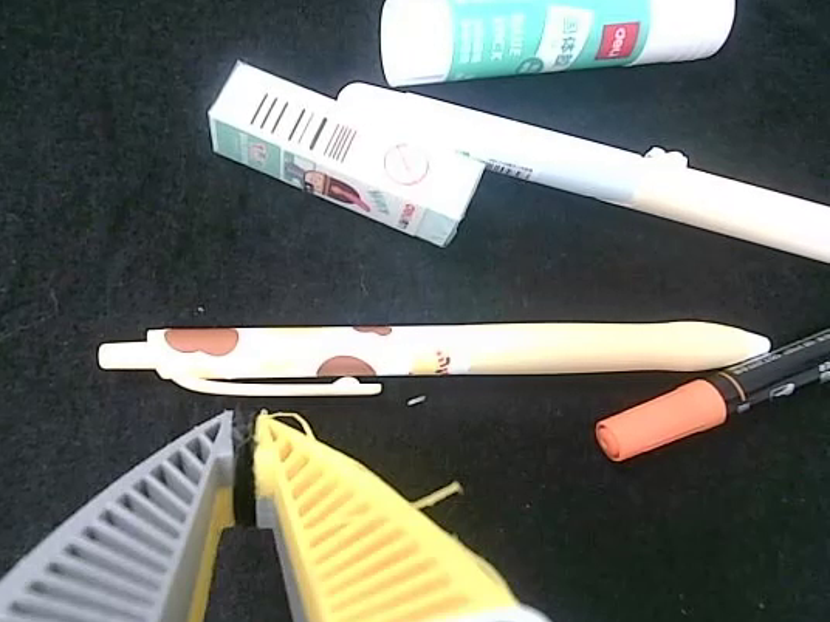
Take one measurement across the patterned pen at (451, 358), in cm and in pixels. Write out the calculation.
Physical span ≈ 15.1 cm
Endpoints: (98, 364), (765, 354)
Apparent span = √((765 − 98)² + (364 − 354)²) = 667 px
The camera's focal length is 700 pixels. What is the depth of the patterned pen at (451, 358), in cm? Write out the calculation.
Distance = focal length × physical span ÷ apparent span = 700 × 15.1 ÷ 667 = 15.8 cm
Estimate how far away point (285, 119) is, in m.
0.163
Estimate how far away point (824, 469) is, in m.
0.158
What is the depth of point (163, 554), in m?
0.094
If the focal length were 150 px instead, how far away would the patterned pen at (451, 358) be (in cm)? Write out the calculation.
Distance = focal length × physical span ÷ apparent span = 150 × 15.1 ÷ 667 = 3.4 cm
